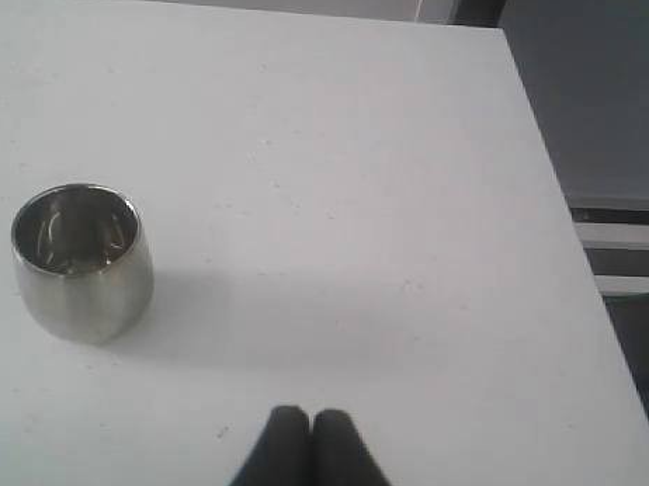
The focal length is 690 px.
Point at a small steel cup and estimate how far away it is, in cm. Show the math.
Location: (77, 235)
Endpoints: (63, 185), (102, 342)
Apparent size = √((102 - 63)² + (342 - 185)²) = 162 px
Physical size ≈ 9.2 cm
Distance = focal length · physical size / apparent size = 690 · 9.2 / 162 = 39.2 cm
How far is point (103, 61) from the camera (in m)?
0.59
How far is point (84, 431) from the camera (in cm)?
38.8
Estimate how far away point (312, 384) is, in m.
0.42
